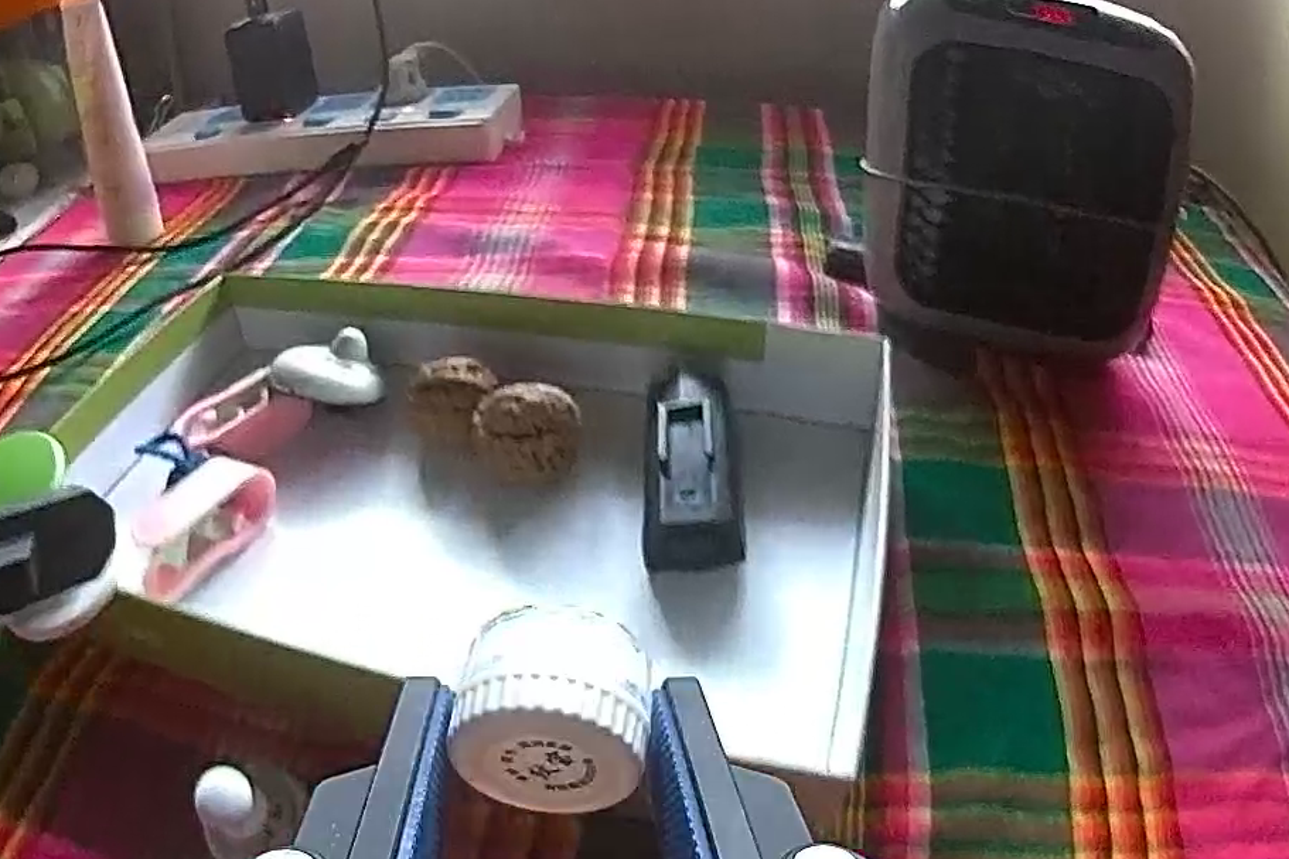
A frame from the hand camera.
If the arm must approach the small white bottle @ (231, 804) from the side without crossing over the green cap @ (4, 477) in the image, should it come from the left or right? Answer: right
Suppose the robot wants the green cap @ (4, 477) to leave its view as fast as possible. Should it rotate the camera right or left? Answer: right
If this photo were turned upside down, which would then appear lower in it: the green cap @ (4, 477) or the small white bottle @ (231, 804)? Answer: the green cap
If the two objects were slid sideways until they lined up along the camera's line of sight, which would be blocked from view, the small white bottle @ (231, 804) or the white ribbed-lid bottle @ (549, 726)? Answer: the small white bottle
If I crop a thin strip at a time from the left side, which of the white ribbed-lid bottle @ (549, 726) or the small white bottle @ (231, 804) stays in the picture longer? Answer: the white ribbed-lid bottle
